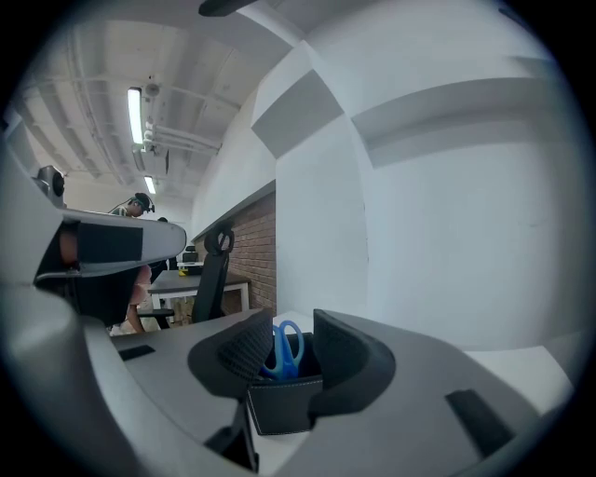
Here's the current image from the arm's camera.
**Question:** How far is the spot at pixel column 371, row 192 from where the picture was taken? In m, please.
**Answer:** Around 0.407 meters.

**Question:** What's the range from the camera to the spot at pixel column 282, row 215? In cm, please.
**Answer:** 59.7 centimeters, roughly.

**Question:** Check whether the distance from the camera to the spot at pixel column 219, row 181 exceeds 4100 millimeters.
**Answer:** no

